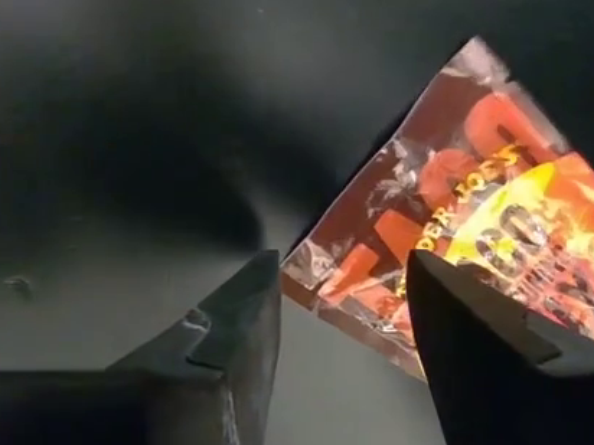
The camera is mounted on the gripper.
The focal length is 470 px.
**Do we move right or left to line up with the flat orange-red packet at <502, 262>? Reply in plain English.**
Right, as far as I can tell.

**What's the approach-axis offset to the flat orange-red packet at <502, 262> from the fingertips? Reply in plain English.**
Something like 1.1 inches.

